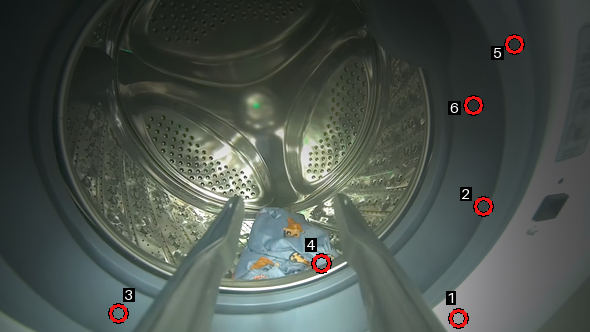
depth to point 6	4.2 inches.
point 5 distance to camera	3.0 inches.
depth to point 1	7.3 inches.
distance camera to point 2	5.0 inches.
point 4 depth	11.3 inches.
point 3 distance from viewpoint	6.8 inches.
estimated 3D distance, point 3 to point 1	11.1 inches.
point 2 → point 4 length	8.0 inches.
